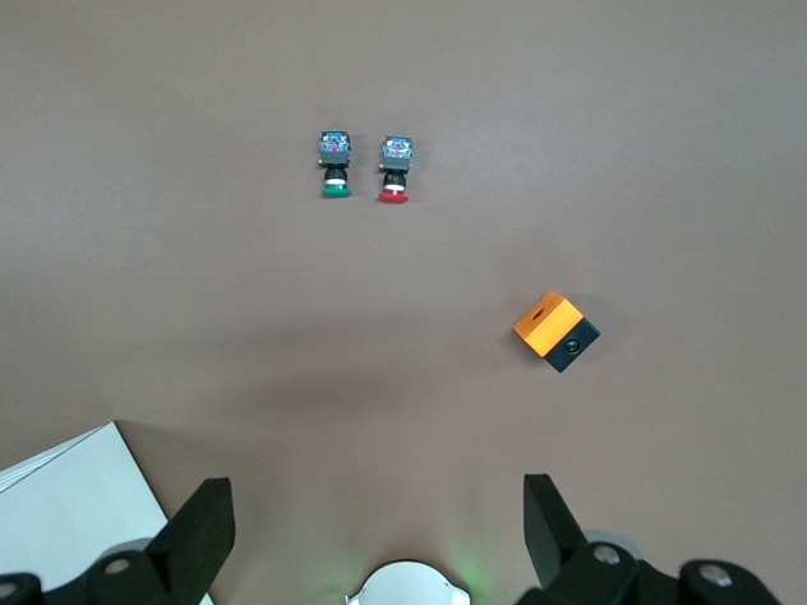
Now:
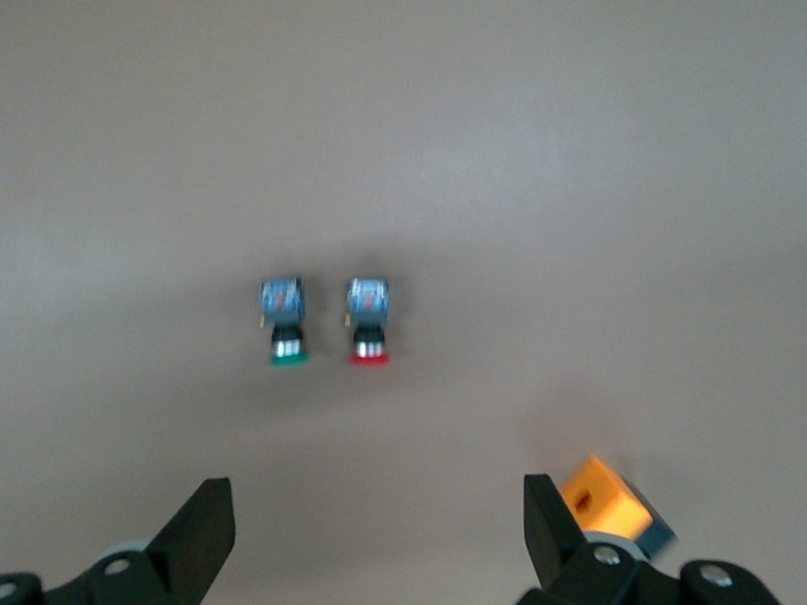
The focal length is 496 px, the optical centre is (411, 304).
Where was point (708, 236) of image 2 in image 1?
[645, 132]
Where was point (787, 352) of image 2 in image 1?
[696, 226]
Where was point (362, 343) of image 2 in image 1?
[388, 187]
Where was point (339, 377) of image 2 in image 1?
[369, 212]
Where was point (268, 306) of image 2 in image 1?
[327, 147]
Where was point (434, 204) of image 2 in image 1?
[451, 89]
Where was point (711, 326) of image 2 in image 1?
[643, 200]
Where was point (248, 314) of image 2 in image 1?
[309, 158]
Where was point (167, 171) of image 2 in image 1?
[263, 46]
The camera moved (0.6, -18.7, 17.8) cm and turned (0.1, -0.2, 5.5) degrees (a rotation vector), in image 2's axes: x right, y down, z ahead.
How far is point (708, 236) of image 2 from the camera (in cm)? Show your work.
Match in image 1: (645, 132)
Lens distortion: small
With the camera's turn undone = (645, 132) rotated by (-0.1, 0.2, -5.5) degrees = (629, 111)
Parallax in y = 111 − 236 = -125 px
Pixels from centre = 111 − 304 = -193 px
Depth = (focal length × move down − pixels from centre × move ahead) / parallax = (496 × (-18.7) − (-193) × 17.8) / (-125) = (-9275.2 − (-3435.4)) / (-125) = -5839.8 / (-125) = 46.7 cm
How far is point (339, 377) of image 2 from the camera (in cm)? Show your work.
Match in image 1: (369, 212)
Lens distortion: small
With the camera's turn undone = (369, 212) rotated by (-0.1, 0.2, -5.5) degrees = (362, 217)
Parallax in y = 217 − 377 = -160 px
Pixels from centre = 217 − 304 = -87 px
Depth = (focal length × move down − pixels from centre × move ahead) / parallax = (496 × (-18.7) − (-87) × 17.8) / (-160) = (-9275.2 − (-1548.6)) / (-160) = -7726.6 / (-160) = 48.3 cm
